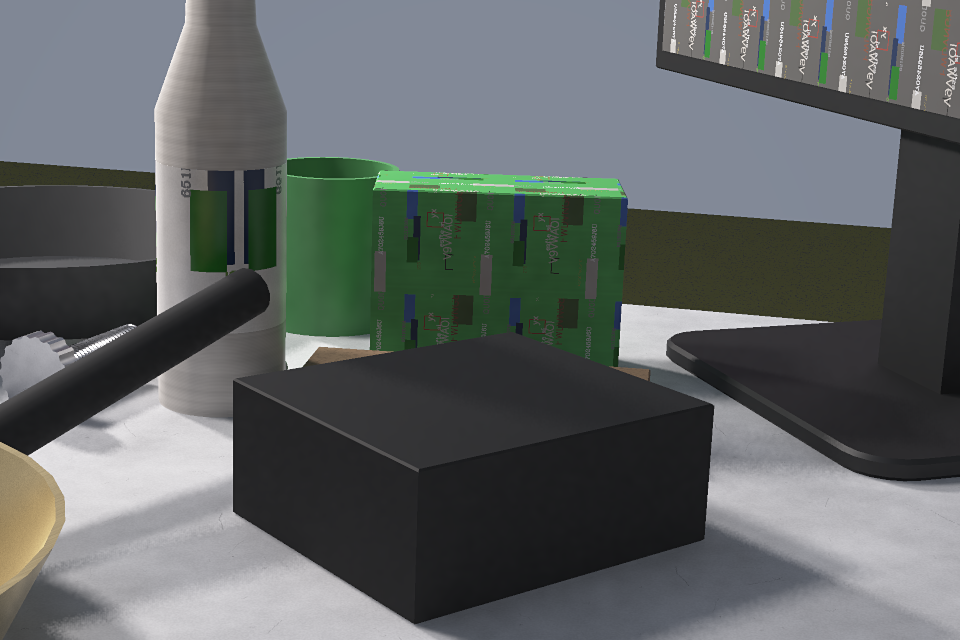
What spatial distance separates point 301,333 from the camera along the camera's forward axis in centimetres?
90.4

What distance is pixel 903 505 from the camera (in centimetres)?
68.1

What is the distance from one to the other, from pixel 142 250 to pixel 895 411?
0.502 m

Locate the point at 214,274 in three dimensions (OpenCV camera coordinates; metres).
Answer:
(-0.120, -0.021, 0.743)

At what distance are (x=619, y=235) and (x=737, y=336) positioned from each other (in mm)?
123

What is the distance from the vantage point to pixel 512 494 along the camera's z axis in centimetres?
56.7

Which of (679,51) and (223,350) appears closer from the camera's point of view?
(223,350)

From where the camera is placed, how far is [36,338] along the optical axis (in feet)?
2.428

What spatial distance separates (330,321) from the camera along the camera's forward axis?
901mm

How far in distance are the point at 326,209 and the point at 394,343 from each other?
0.102m

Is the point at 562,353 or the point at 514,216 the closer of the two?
the point at 562,353

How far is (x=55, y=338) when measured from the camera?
2.450ft

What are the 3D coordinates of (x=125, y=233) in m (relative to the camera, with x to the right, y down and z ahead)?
(-0.227, -0.055, 1.056)

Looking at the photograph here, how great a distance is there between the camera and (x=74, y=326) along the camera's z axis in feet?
2.866

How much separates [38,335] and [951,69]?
437mm

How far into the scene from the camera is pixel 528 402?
24.19 inches

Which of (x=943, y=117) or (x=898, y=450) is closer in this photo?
(x=898, y=450)
